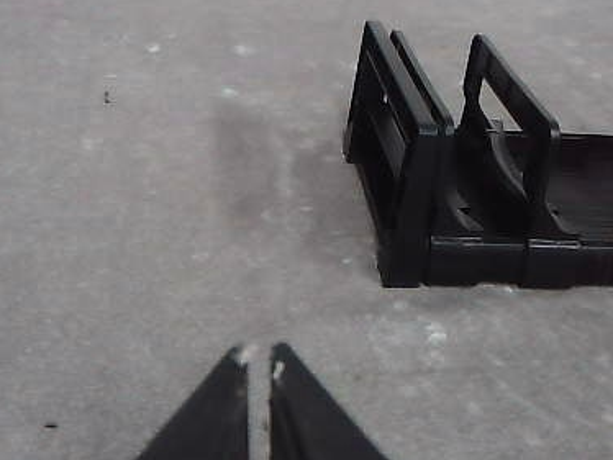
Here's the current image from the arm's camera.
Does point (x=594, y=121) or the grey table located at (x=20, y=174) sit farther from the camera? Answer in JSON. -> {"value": "point (x=594, y=121)"}
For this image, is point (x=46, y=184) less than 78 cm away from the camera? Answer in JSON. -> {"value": true}
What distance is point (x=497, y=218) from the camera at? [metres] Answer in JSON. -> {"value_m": 0.368}
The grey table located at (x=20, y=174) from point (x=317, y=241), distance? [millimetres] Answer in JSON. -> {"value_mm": 155}
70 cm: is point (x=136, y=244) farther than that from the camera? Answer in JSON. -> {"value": false}
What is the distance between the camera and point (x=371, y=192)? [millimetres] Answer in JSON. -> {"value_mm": 381}
